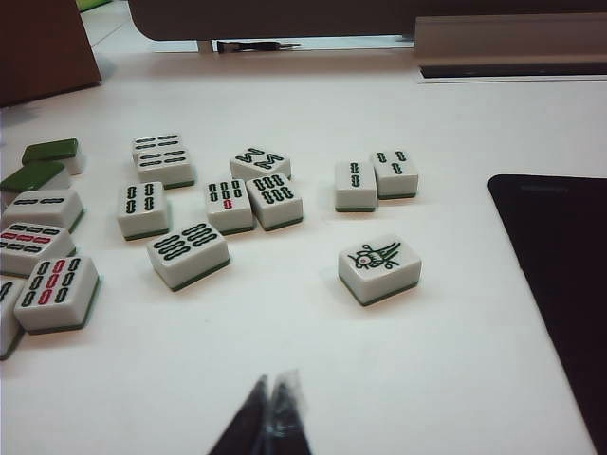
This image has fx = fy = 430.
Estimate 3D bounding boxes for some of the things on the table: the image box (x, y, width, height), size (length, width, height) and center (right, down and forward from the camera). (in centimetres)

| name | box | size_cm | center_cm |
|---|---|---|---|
| white mahjong tile | [339, 234, 82, 72] | [4.5, 3.2, 2.3] | [4.7, 2.9, 27.3] |

